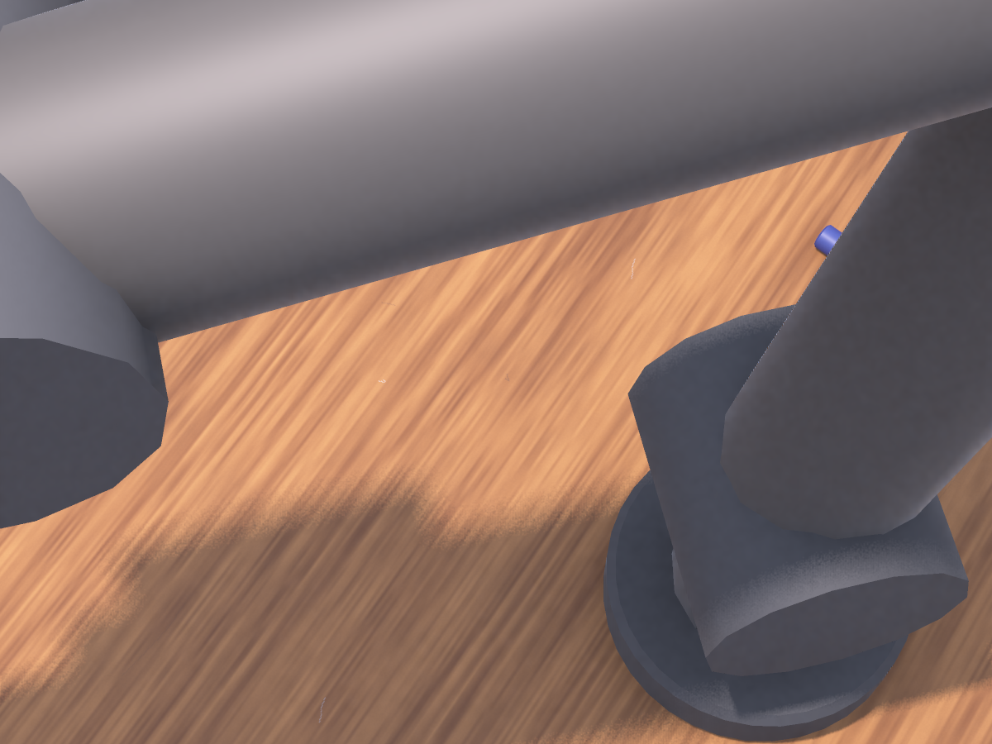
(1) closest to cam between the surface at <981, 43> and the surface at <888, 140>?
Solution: the surface at <981, 43>
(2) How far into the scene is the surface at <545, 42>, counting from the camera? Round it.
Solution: roughly 40 cm
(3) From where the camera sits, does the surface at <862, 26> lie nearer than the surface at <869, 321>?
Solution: yes
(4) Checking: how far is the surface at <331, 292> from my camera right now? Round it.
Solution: roughly 45 cm
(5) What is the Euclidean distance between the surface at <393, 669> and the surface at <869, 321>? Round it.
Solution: roughly 36 cm
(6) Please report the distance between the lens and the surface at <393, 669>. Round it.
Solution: roughly 87 cm
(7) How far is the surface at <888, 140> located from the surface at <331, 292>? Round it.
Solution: roughly 61 cm
